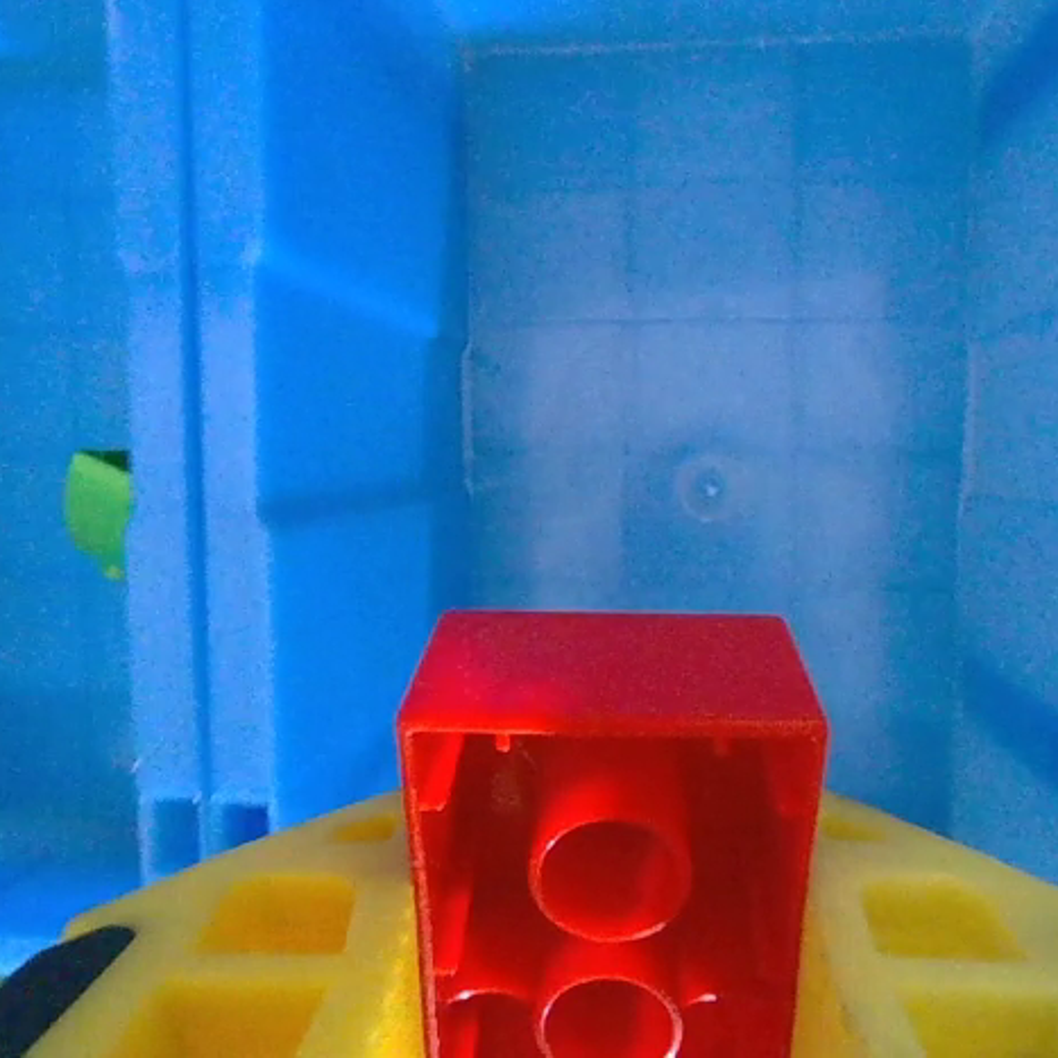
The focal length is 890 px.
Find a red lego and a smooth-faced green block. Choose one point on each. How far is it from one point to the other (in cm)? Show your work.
Red lego: pixel (612, 773), depth ≈ 6.7 cm
Smooth-faced green block: pixel (98, 474), depth ≈ 21.1 cm
Offset across the image ≈ 12.3 cm
Depth offset = 21.1 − 6.7 = 14.4 cm
Total distance = √(offset across the image² + depth offset²) = √(12.3² + 14.4²) = 18.9 cm
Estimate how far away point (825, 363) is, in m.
0.220
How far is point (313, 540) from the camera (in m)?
0.144
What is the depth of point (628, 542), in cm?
22.9
